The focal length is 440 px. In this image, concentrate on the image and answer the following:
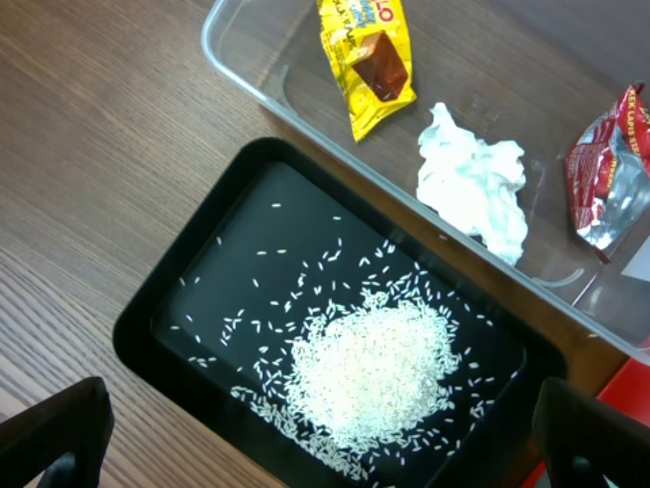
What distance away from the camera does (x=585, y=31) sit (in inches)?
12.73

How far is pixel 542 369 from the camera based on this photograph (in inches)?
12.76

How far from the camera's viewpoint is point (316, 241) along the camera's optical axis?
0.33 m

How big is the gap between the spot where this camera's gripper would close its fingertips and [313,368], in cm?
24.7

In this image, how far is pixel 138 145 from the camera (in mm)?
334

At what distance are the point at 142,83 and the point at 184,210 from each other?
102 mm

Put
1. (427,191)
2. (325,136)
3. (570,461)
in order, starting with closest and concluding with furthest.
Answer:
(570,461), (427,191), (325,136)

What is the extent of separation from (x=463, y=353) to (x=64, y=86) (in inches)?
14.39

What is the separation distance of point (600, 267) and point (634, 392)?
9.9cm

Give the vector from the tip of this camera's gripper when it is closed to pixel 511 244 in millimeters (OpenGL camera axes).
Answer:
(125, 33, -197)

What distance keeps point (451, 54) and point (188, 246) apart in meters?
0.24

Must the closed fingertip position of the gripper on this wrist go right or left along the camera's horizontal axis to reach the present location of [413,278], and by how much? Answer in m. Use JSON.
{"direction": "right", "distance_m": 0.067}

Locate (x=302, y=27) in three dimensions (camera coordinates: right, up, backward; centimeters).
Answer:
(-1.7, 16.1, -32.8)

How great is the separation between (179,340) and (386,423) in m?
0.17

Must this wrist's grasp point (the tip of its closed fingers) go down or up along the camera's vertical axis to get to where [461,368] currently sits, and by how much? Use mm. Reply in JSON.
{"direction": "down", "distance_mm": 60}

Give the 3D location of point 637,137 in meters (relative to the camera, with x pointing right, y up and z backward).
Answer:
(0.199, 0.068, -0.276)

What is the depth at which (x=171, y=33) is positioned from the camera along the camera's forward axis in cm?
33.1

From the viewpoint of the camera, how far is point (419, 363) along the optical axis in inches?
13.06

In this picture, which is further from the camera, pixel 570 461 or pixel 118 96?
pixel 118 96

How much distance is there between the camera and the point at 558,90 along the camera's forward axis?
0.33 meters

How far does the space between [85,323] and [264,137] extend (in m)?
0.20

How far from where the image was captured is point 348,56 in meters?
0.28

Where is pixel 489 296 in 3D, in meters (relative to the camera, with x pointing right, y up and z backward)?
(0.122, -0.039, -0.325)

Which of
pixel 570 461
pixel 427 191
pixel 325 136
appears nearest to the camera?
pixel 570 461

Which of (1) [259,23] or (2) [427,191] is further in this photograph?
(1) [259,23]

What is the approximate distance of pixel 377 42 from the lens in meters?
0.28
